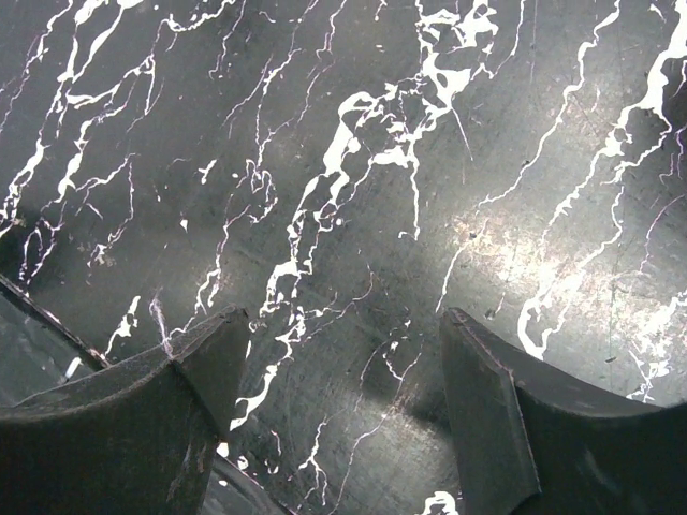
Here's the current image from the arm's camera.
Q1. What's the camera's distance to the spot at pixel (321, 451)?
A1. 24.3 centimeters.

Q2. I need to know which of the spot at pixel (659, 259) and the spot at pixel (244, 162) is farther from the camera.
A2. The spot at pixel (244, 162).

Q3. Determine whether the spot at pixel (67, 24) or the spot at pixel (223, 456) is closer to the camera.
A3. The spot at pixel (223, 456).

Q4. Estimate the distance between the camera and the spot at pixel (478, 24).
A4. 24.9 centimeters.

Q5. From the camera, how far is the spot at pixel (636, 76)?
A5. 22.3 centimeters.

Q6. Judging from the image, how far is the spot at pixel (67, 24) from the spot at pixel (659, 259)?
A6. 40.0 centimeters.

